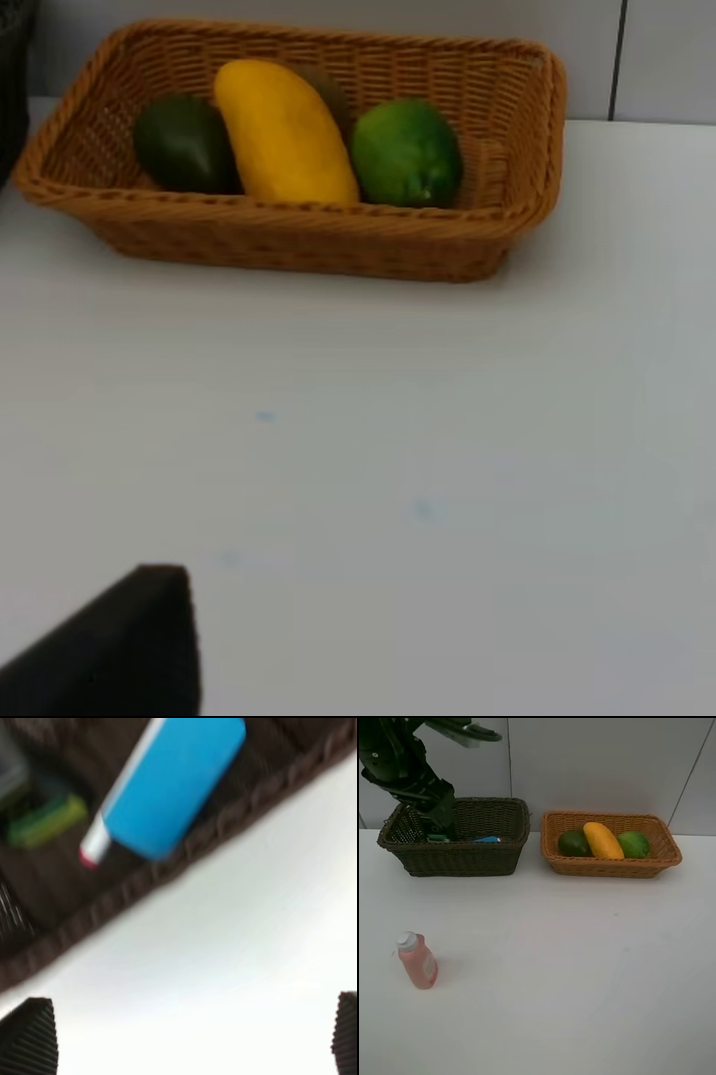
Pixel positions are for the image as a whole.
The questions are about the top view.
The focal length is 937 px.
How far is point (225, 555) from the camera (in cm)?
41.7
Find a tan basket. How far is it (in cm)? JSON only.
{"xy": [307, 242], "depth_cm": 51.2}
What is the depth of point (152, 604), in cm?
11.4
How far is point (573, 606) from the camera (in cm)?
40.3
